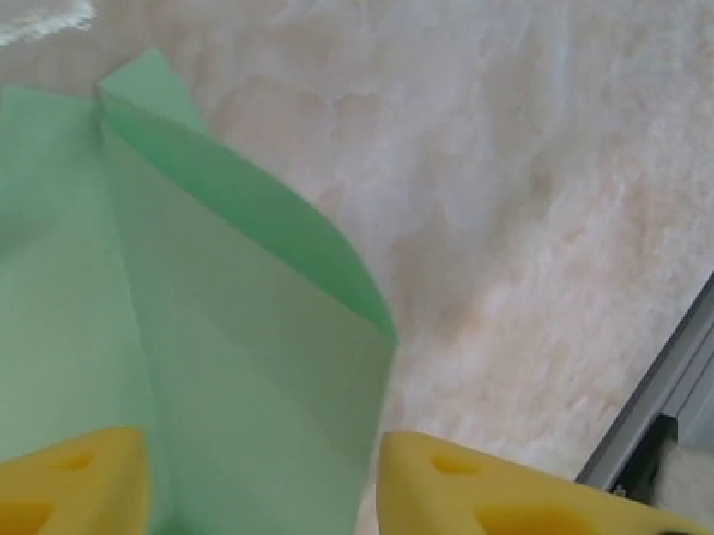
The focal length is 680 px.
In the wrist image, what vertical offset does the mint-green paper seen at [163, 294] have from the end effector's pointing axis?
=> 0.2 cm up
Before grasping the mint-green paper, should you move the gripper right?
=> no
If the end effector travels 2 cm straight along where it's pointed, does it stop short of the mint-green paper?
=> yes
